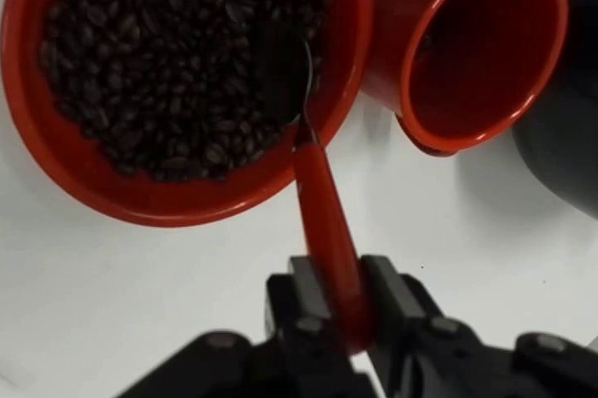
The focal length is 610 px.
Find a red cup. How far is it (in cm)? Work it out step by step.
Location: (470, 12)
Endpoints: (370, 46), (558, 53)
Apparent span = sqrt((558 - 370)^2 + (53 - 46)^2) = 188 px
Real span: about 8.8 cm
Distance = focal length * real span / apparent span = 610 * 8.8 / 188 = 28.6 cm
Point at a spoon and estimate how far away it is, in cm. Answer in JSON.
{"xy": [322, 233], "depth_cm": 17.2}
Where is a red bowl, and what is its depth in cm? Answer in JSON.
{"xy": [142, 201], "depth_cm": 28.3}
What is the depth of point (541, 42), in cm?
28.4
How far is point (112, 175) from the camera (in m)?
0.287
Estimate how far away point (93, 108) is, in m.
0.278
